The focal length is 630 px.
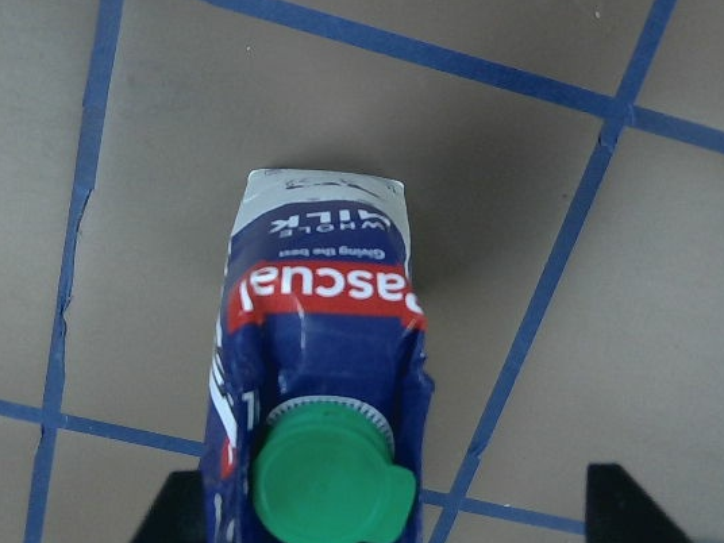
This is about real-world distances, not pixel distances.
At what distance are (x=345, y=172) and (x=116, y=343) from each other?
15.2 cm

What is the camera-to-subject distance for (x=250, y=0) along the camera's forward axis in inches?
10.68

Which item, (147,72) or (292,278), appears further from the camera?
(147,72)

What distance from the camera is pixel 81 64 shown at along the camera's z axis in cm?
27.8

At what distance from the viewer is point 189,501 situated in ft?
0.435

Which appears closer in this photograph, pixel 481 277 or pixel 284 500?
pixel 284 500

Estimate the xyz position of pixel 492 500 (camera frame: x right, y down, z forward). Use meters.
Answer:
(0.078, 0.137, 0.381)

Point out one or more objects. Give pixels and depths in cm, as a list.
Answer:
- green cap (323, 486): 13.4 cm

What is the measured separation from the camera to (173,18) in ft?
0.893

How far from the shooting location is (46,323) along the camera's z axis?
1.063ft

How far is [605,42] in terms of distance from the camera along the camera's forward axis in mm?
286

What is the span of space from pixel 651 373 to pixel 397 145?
0.192m

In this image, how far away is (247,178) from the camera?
30.1 cm

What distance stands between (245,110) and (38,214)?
0.377 feet

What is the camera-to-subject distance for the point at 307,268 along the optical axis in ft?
0.497

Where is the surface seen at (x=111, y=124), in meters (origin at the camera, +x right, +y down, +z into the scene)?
(-0.117, -0.068, 0.288)

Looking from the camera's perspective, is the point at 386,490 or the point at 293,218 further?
the point at 293,218

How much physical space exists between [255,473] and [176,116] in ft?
0.662
